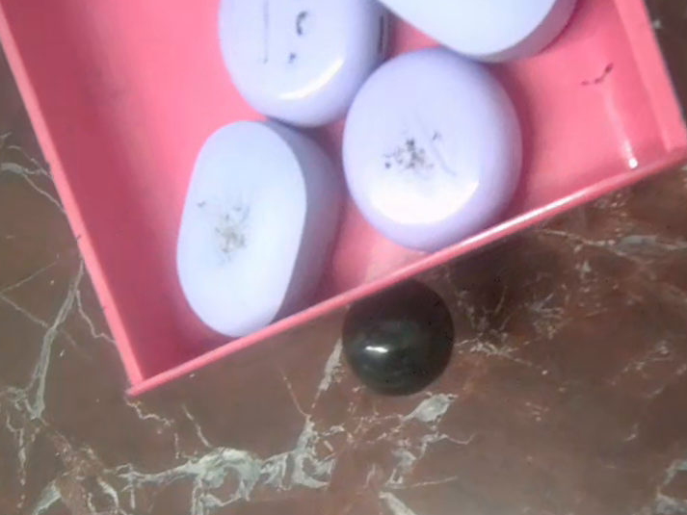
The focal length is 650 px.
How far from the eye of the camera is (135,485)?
0.293 meters

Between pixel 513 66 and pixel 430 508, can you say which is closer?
pixel 513 66

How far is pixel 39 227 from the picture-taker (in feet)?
1.221

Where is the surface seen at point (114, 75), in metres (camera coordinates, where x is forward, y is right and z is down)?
(0.235, -0.072, -0.055)

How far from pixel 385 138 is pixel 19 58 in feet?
0.395

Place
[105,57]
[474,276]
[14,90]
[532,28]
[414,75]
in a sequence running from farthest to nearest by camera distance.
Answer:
[14,90]
[105,57]
[474,276]
[414,75]
[532,28]

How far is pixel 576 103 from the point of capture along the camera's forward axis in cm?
16.4

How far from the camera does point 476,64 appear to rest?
0.537 feet

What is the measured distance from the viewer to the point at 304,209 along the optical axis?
18.5 centimetres

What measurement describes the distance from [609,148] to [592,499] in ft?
0.304

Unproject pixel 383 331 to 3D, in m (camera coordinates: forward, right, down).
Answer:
(0.167, 0.012, 0.018)

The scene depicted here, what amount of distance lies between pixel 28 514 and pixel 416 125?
277mm

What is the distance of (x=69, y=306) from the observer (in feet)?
1.127

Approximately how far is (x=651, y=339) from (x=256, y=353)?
15.1 centimetres

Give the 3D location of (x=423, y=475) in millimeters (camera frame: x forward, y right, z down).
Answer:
(209, 28, 67)

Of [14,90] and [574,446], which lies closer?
[574,446]

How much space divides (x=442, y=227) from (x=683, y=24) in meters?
0.097

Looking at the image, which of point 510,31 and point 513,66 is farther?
point 513,66

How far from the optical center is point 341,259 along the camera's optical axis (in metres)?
0.202

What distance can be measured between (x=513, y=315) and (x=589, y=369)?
0.097ft

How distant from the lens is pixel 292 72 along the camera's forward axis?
0.184 m

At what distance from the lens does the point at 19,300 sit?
371 mm

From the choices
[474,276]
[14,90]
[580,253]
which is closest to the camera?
[580,253]
